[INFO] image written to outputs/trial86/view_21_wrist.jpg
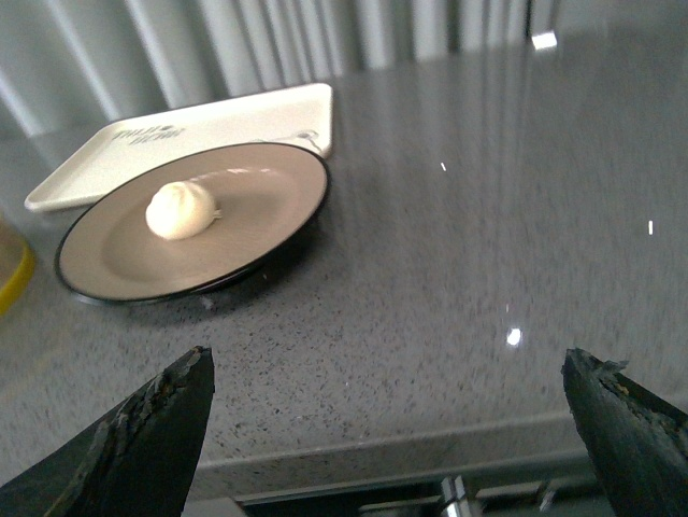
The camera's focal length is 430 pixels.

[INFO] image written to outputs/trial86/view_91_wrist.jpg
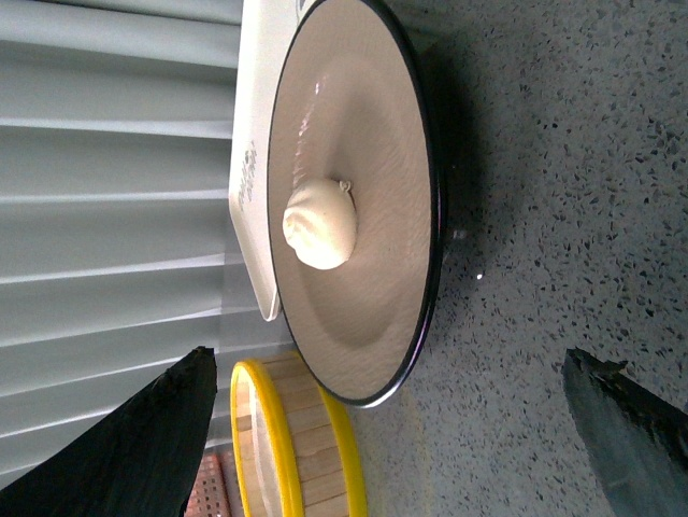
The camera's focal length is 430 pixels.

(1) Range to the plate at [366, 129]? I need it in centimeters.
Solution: 24.5 cm
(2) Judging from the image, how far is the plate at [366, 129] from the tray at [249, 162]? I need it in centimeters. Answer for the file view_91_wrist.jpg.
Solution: 37.6 cm
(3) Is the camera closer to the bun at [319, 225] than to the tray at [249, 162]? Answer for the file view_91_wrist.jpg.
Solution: yes
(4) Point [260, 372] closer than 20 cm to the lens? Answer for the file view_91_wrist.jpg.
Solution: no
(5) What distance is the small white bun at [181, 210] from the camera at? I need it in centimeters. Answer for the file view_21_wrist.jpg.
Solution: 34.7 cm
